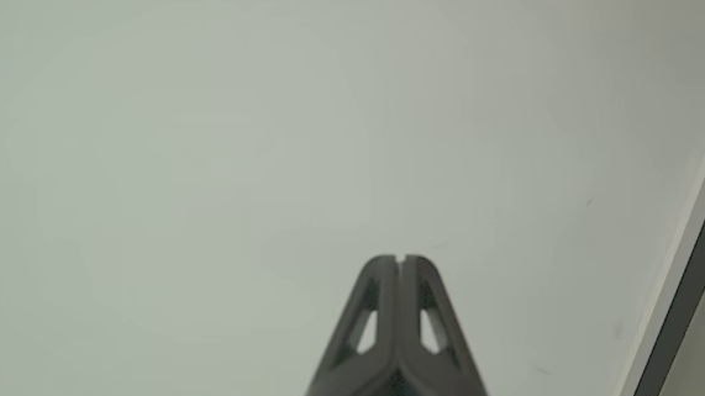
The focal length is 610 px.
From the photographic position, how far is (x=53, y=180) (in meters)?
0.717

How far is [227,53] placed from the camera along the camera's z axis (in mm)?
647

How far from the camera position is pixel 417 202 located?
0.724 meters

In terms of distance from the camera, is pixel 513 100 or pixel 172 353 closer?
pixel 513 100

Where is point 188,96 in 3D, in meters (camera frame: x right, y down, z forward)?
(-0.174, -0.107, 0.670)

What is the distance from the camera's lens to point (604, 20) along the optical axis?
62.0 cm

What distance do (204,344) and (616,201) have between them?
57.0cm

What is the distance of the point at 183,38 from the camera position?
64.0 cm

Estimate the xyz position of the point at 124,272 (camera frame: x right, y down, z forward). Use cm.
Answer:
(-28.4, 9.3, 77.5)

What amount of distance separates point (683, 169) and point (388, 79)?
1.219ft

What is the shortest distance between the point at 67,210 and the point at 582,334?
681 millimetres

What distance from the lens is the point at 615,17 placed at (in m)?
0.618

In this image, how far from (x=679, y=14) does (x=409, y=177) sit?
13.26 inches

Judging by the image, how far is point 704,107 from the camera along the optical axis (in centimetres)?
66.0

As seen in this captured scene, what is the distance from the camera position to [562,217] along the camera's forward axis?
730 mm

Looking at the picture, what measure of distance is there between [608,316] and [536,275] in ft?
0.431

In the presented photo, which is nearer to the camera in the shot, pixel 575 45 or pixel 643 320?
pixel 575 45

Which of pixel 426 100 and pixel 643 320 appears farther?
pixel 643 320

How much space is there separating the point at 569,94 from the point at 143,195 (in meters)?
0.498

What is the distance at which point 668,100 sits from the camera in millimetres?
657

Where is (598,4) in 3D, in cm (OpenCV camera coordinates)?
(25.1, -20.0, 61.2)
